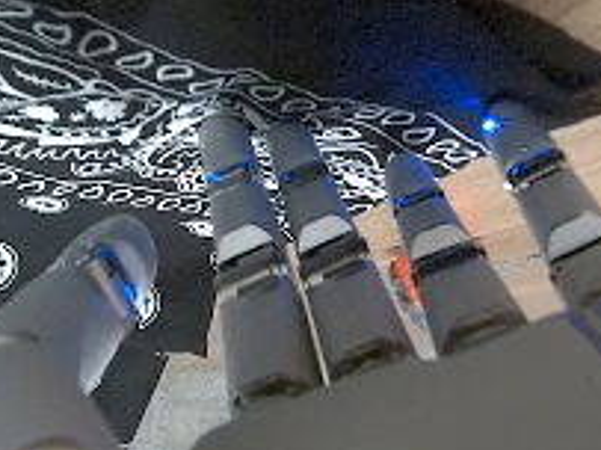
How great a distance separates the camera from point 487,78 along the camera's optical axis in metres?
0.141

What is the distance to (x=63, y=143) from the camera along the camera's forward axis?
0.156 meters

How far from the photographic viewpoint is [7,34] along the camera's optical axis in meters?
0.121

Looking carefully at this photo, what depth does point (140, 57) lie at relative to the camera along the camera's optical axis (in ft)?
0.427

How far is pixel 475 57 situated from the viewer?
136mm

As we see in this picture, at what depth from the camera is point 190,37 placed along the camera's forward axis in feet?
0.412

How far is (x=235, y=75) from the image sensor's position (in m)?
0.135

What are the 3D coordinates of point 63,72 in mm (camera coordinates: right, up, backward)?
(-49, 29, -132)

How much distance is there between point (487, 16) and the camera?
130 millimetres

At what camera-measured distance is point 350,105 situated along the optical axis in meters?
0.144
